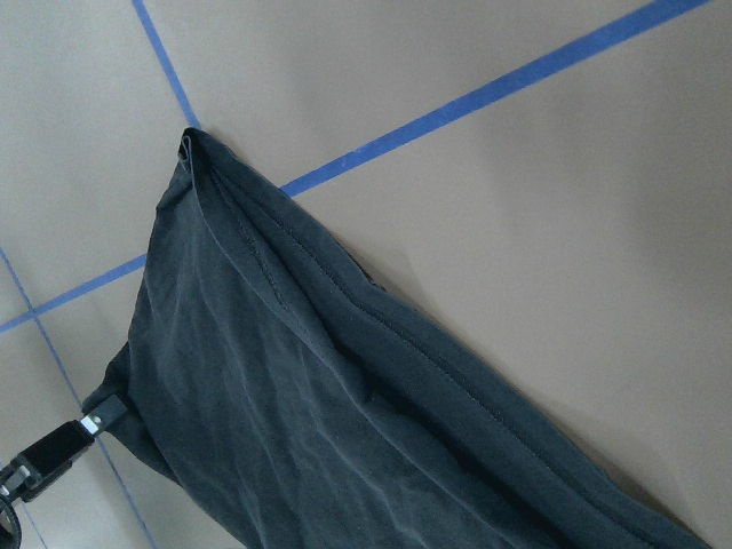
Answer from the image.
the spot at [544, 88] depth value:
25.7 cm.
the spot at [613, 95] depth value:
24.3 cm.
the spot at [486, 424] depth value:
33.1 cm.
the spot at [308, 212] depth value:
35.4 cm.
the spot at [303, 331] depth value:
37.8 cm.
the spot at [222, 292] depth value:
42.7 cm.
